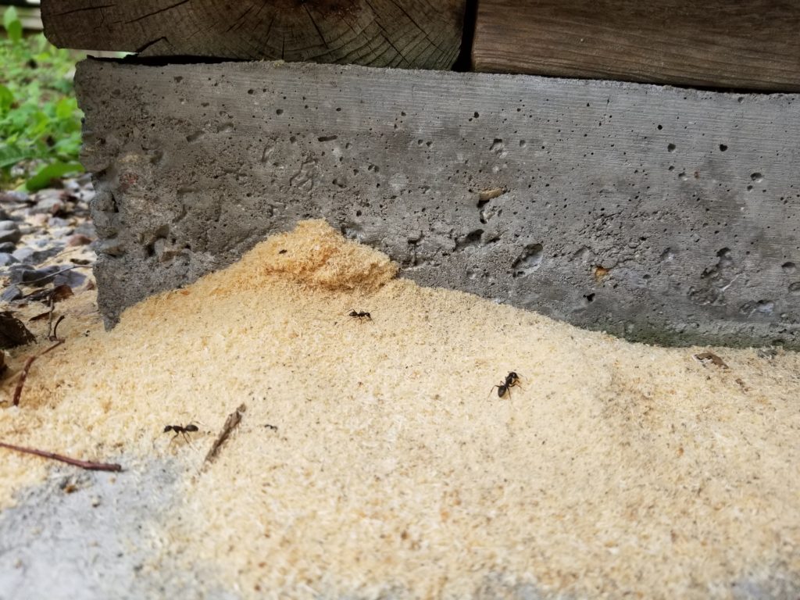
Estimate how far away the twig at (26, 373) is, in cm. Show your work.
Edges: (59, 339), (12, 405)
Actual size ≈ 3.1 cm
Size in the image = √((59 − 12)² + (405 − 339)²) = 81 px
Focal length ≈ 600 px
Depth = focal length × actual size ÷ size in the image = 600 × 3.1 ÷ 81 = 23.0 cm
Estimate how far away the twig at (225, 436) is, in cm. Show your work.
Edges: (245, 404), (203, 465)
Actual size ≈ 2.3 cm
Size in the image = √((245 − 203)² + (465 − 404)²) = 74 px
Depth = focal length × actual size ÷ size in the image = 600 × 2.3 ÷ 74 = 18.6 cm
